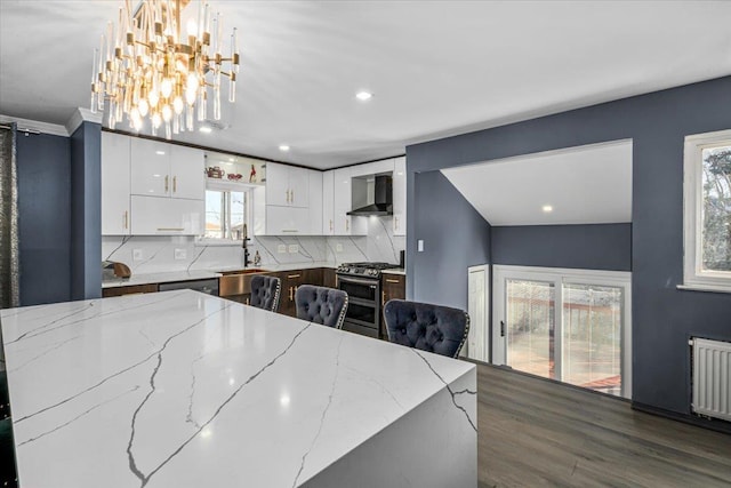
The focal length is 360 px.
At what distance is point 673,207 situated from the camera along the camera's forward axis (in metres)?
2.58

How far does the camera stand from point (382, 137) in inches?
153

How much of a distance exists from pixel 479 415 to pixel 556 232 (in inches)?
122

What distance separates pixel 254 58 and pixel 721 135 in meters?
3.04

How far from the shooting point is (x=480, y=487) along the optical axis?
6.12 feet

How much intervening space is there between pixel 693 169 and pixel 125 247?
5146 mm

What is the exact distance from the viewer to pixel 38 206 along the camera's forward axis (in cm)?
337

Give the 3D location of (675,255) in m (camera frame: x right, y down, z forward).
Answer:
(2.19, 0.08, 2.57)

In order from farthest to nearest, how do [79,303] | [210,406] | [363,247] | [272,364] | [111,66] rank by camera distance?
[363,247] → [79,303] → [111,66] → [272,364] → [210,406]

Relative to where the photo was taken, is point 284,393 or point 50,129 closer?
point 284,393

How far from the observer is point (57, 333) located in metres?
1.68

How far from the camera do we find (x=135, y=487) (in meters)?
0.64

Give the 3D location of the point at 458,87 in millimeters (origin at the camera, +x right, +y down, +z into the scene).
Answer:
(664, -1115, 2602)

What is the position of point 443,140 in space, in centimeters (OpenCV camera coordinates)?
(83, -110, 386)

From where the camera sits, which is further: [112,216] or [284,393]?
[112,216]

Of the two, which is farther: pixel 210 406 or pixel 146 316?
pixel 146 316

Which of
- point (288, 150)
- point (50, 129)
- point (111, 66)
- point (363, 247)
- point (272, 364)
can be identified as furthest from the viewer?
point (363, 247)

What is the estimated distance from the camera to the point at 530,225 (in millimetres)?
5027

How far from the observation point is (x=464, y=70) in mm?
2346

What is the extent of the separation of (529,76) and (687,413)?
2.56 metres

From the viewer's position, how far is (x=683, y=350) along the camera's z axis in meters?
2.55

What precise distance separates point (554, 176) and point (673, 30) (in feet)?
7.08

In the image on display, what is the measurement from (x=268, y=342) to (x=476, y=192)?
3.87 m
